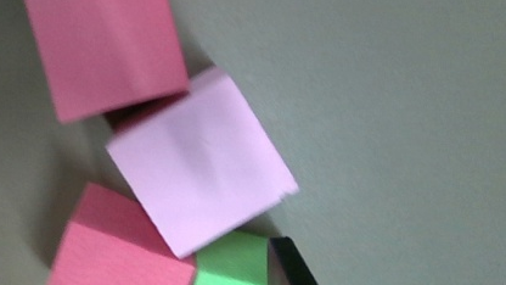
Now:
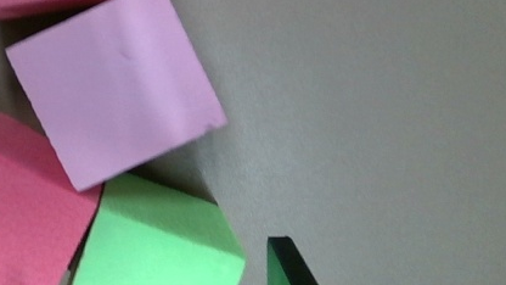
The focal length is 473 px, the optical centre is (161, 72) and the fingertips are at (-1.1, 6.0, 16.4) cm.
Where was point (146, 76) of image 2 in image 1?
[226, 157]
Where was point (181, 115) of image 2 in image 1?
[258, 186]
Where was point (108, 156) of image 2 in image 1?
[200, 226]
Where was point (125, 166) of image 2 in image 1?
[215, 232]
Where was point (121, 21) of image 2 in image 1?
[200, 114]
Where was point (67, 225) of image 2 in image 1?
out of view
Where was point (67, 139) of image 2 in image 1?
[164, 216]
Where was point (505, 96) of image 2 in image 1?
out of view
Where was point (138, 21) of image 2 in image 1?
[214, 112]
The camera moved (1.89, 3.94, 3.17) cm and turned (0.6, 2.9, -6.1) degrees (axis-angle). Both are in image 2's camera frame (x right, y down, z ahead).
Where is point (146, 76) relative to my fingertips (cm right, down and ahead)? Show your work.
Same point in image 1: (226, 157)
Lens distortion: small
Corrected for the turn = (226, 157) rotated by (-0.6, -2.9, 6.1) degrees = (192, 167)
Parallax in y = 167 − 76 = 91 px
Pixels from centre = 167 − 72 = 95 px
Depth = (focal length × move down − pixels from centre × move ahead) / parallax = (473 × 3.94 − 95 × 3.17) / 91 = (1863.62 − 301.15) / 91 = 1562.47 / 91 = 17.2 cm
Right of the camera = (x − centre x) × depth / focal length = (146 − 161) × 17.2 / 473 = -0.5 cm
Down from the camera = (y − centre y) × depth / focal length = (76 − 72) × 17.2 / 473 = 0.1 cm
Offset = (right, down, depth) − fingertips = (-0.5, 0.1, 17.2) − (-1.1, 6.0, 16.4) = (0.6, -5.9, 0.8) cm
Is that point where the fingertips would close? no
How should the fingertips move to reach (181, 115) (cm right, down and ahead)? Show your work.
Same point in image 1: (258, 186)
Lens distortion: small
Corrected for the turn = (258, 186) rotated by (-0.6, -2.9, 6.1) degrees = (221, 199)
Parallax in y = 199 − 115 = 84 px
Pixels from centre = 199 − 72 = 127 px
Depth = (focal length × move down − pixels from centre × move ahead) / parallax = (473 × 3.94 − 127 × 3.17) / 84 = (1863.62 − 402.59) / 84 = 1461.03 / 84 = 17.4 cm
Right of the camera = (x − centre x) × depth / focal length = (181 − 161) × 17.4 / 473 = 0.7 cm
Down from the camera = (y − centre y) × depth / focal length = (115 − 72) × 17.4 / 473 = 1.6 cm
Offset = (right, down, depth) − fingertips = (0.7, 1.6, 17.4) − (-1.1, 6.0, 16.4) = (1.8, -4.4, 1.0) cm
Is that point where the fingertips would close? no
